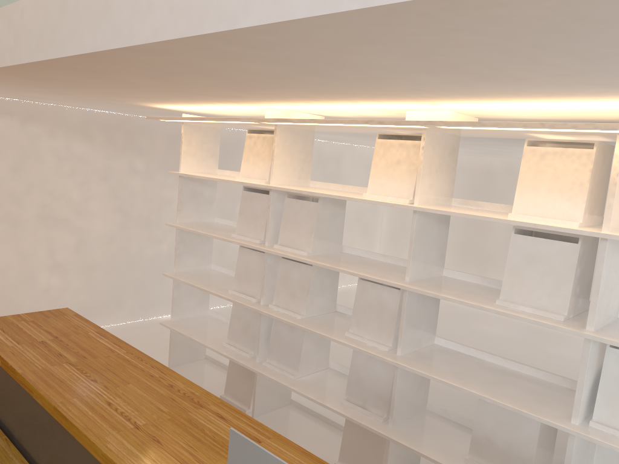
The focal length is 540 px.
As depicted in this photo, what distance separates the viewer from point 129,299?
477cm

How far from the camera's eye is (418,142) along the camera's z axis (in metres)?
2.29

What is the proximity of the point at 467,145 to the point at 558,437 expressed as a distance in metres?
2.36

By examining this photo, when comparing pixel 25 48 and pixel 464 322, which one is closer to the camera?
pixel 25 48

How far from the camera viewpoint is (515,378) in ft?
7.16

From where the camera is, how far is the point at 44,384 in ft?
6.92

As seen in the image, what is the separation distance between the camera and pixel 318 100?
2.24 m

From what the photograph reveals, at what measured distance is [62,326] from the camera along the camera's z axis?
2780mm

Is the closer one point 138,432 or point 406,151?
point 138,432

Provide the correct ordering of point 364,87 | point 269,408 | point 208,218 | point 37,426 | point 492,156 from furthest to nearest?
point 492,156 > point 208,218 > point 269,408 > point 37,426 > point 364,87

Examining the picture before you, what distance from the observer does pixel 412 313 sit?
92.4 inches

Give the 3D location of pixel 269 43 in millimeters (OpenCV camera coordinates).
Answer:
(-89, -425, 1210)

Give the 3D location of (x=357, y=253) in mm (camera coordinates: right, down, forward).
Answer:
(255, 114, 2840)

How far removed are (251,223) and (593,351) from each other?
183cm

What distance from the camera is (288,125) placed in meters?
2.74

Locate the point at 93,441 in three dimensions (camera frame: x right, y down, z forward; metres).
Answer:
(-0.70, 0.68, 1.74)

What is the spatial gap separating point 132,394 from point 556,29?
190 centimetres

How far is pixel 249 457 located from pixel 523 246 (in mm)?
1303

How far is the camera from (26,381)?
7.00ft

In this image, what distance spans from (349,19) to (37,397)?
1877 millimetres

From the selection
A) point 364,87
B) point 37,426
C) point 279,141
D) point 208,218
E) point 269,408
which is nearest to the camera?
point 364,87

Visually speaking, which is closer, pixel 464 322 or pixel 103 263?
pixel 103 263

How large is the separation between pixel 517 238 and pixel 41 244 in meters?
3.57
